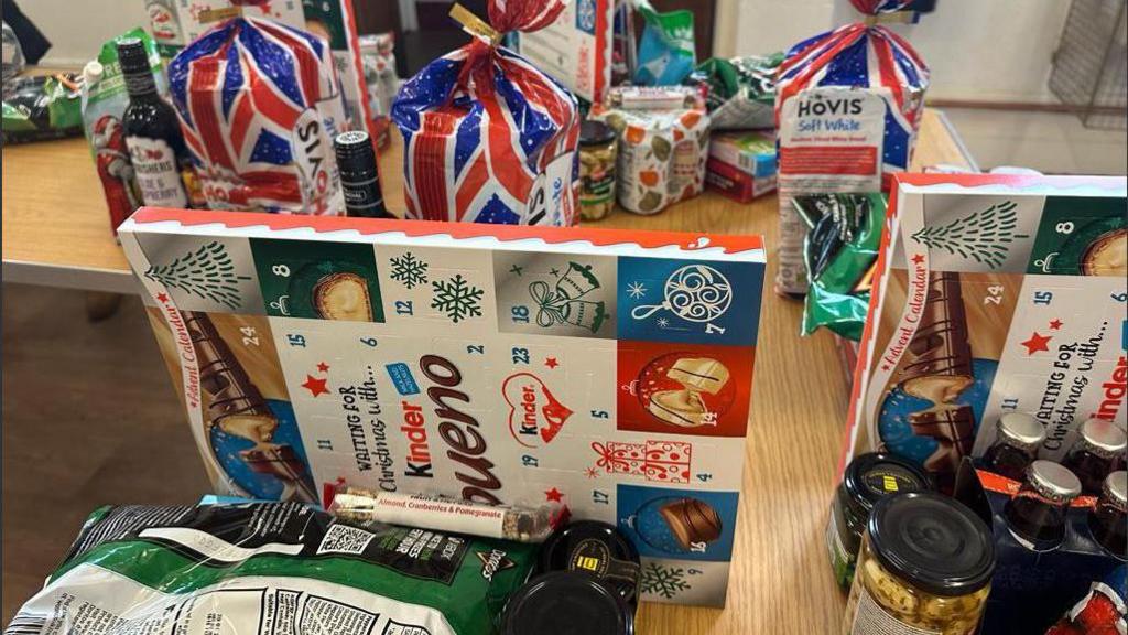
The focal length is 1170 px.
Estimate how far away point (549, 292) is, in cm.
64.6
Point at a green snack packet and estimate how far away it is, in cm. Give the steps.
Pixel: (272, 576)
Endpoints: (55, 576), (524, 576)
Size in pixels = 524 - 55 = 469 px
Physical size ≈ 27.4 cm
Distance from the camera = focal length · physical size / size in pixels = 1170 · 27.4 / 469 = 68.4 cm
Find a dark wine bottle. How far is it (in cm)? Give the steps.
Pixel: (151, 130)
Endpoints: (129, 38), (170, 205)
Size in pixels = √((170 - 129)² + (205 - 38)²) = 172 px
Physical size ≈ 14.2 cm
Distance from the camera = focal length · physical size / size in pixels = 1170 · 14.2 / 172 = 96.6 cm
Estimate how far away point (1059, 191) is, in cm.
64.9
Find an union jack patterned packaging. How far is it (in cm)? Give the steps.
Pixel: (843, 122)
Endpoints: (778, 289), (890, 0)
Size in pixels = √((890 - 778)² + (289 - 0)²) = 310 px
Physical size ≈ 24.5 cm
Distance from the camera = focal length · physical size / size in pixels = 1170 · 24.5 / 310 = 92.5 cm
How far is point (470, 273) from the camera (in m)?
0.65
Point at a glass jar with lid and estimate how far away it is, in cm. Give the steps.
Pixel: (861, 501)
Endpoints: (831, 564), (896, 455)
Size in pixels = √((896 - 831)² + (564 - 455)²) = 127 px
Physical size ≈ 7.9 cm
Distance from the camera = focal length · physical size / size in pixels = 1170 · 7.9 / 127 = 72.8 cm
